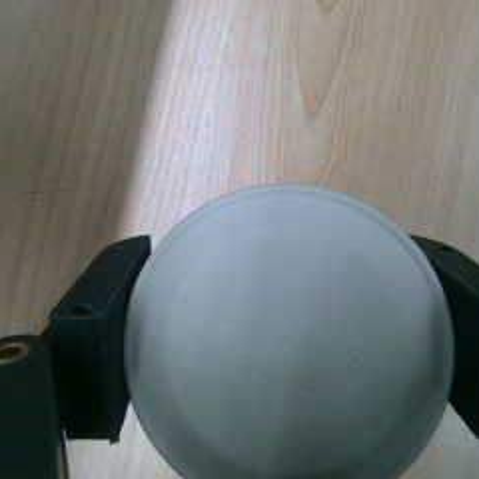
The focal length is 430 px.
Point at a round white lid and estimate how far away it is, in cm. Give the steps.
Pixel: (290, 338)
Opposite edges: (126, 333), (449, 329)
Size in the image = √((449 - 126)² + (333 - 329)²) = 323 px
True size ≈ 6.1 cm
Depth = focal length · true size / size in the image = 430 · 6.1 / 323 = 8.1 cm
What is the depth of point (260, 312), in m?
0.081
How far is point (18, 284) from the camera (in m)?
0.274
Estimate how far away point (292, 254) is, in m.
0.083
